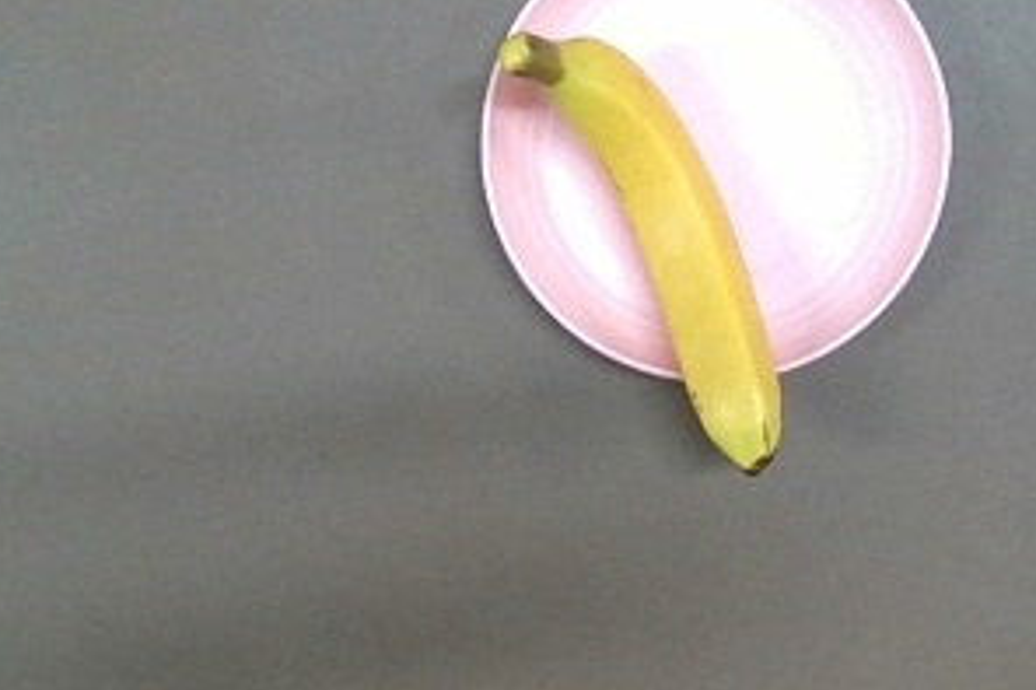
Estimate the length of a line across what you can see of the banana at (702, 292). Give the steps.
Physical size ≈ 18.4 cm
Edges: (561, 40), (780, 431)
Size in pixels = √((780 − 561)² + (431 − 40)²) = 448 px
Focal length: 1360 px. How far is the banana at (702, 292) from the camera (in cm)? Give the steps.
Depth = focal length × physical size ÷ size in pixels = 1360 × 18.4 ÷ 448 = 55.9 cm
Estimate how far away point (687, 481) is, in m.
0.621
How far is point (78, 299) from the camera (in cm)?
60.8
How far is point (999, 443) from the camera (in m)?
0.614
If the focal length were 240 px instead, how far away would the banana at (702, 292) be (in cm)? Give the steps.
Depth = focal length × physical size ÷ size in pixels = 240 × 18.4 ÷ 448 = 9.9 cm
